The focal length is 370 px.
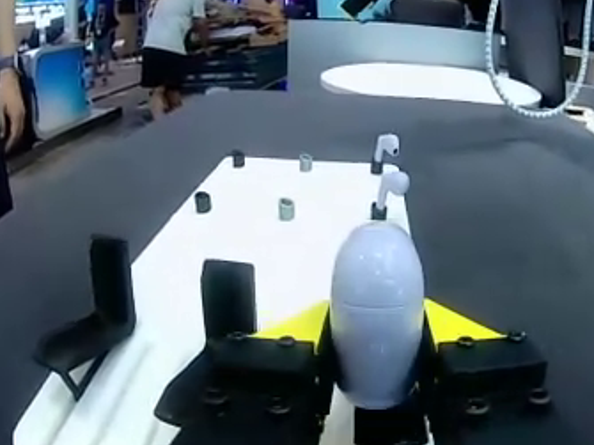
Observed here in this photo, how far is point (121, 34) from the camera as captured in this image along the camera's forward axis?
18.036 feet

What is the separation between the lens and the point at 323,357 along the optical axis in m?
0.093

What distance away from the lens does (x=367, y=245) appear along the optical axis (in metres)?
0.092

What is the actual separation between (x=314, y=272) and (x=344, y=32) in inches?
50.23

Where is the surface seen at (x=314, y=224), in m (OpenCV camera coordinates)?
(0.011, 0.001, 0.235)

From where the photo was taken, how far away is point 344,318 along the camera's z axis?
3.58 inches

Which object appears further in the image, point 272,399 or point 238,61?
point 238,61

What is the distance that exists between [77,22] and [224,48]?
63.68 inches

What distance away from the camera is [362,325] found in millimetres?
88

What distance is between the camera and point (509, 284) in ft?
0.574

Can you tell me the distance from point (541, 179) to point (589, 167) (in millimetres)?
94

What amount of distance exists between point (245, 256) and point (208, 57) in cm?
294.8

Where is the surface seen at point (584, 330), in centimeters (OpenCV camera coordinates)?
(13.1, 5.9, 13.4)

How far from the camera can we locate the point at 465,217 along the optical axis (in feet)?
0.799

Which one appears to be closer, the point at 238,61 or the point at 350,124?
the point at 350,124

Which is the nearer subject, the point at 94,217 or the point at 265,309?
the point at 265,309

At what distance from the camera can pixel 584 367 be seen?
116 mm

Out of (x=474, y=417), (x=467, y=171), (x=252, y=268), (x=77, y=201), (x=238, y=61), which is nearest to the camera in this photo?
(x=474, y=417)

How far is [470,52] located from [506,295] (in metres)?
1.326

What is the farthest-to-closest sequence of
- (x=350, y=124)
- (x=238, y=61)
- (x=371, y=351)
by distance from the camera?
(x=238, y=61)
(x=350, y=124)
(x=371, y=351)

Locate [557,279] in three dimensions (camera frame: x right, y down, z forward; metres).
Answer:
(0.142, 0.038, 0.171)

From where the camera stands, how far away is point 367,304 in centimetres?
8.7
